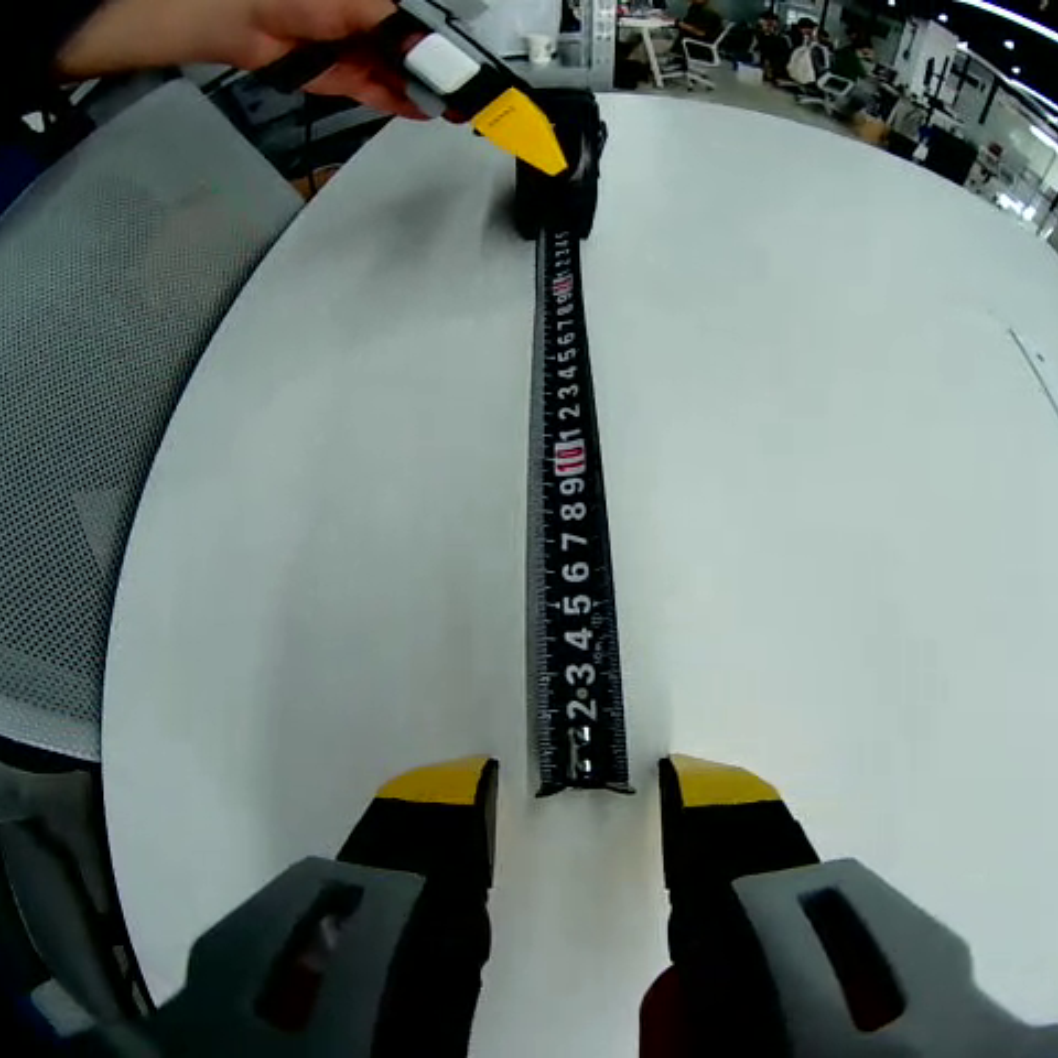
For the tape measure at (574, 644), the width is 2.3 centimetres.
